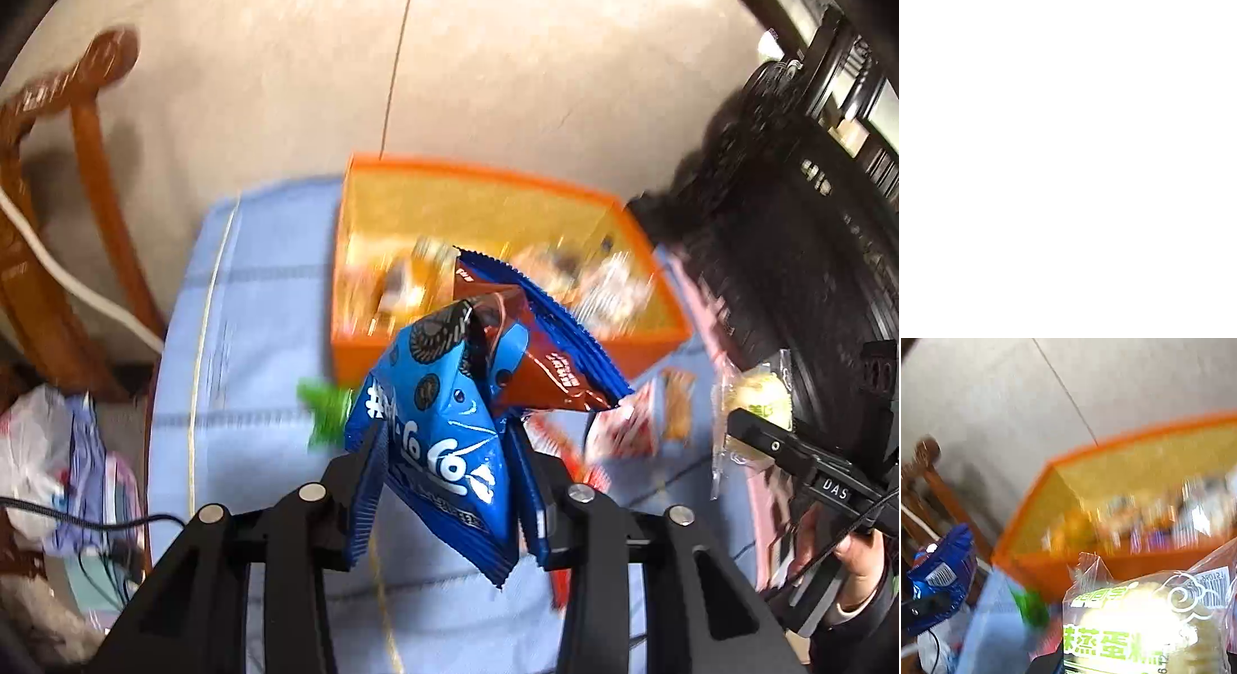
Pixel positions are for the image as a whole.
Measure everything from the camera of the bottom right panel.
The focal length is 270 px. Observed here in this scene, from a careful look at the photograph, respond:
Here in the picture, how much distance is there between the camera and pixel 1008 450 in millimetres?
623

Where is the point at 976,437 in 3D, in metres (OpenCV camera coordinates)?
(-0.231, -0.171, 0.621)

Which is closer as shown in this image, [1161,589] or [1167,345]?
[1161,589]

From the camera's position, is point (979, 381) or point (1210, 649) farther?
point (979, 381)

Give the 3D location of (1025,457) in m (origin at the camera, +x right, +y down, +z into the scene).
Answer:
(-0.106, -0.115, 0.625)

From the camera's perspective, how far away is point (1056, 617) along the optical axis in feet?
1.174

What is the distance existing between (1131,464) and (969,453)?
445mm

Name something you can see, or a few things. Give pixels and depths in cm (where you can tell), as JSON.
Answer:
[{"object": "clear-wrapped steamed cake", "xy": [1145, 654]}, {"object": "orange box", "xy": [1141, 568], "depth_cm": 23.7}]

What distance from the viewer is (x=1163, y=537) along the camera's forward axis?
27.9 centimetres

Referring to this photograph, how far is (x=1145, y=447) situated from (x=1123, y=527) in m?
0.129

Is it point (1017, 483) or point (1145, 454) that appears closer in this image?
point (1145, 454)

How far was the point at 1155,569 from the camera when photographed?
0.231 m

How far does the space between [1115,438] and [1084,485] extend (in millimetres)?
116

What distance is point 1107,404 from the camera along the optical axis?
1.532 feet

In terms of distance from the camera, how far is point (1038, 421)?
0.542 meters

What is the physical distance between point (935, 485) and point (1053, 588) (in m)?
0.382

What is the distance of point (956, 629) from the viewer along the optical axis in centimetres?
77.3

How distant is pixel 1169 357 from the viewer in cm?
36.7
